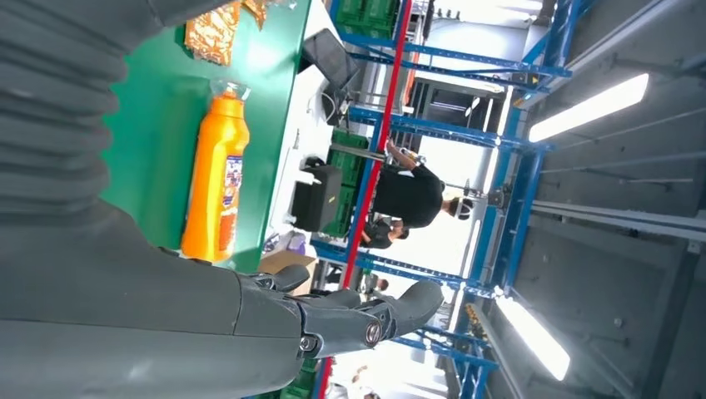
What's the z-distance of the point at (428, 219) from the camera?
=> 2.54 m
